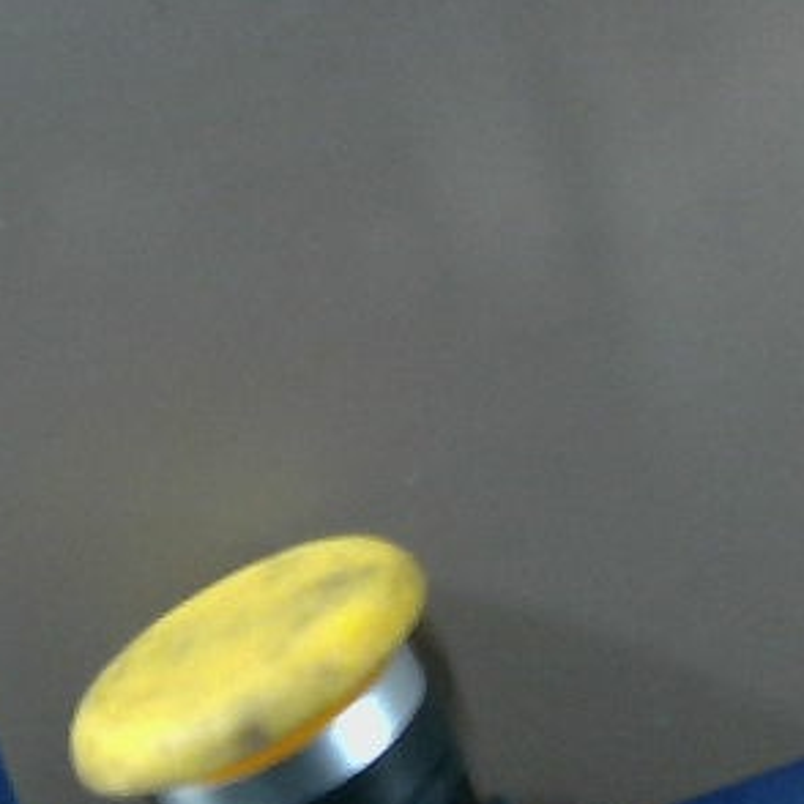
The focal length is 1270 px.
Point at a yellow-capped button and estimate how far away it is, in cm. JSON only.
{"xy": [244, 674], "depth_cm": 12.4}
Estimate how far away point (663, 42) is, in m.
0.142
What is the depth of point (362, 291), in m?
0.142
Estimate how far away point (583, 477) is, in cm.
14.8
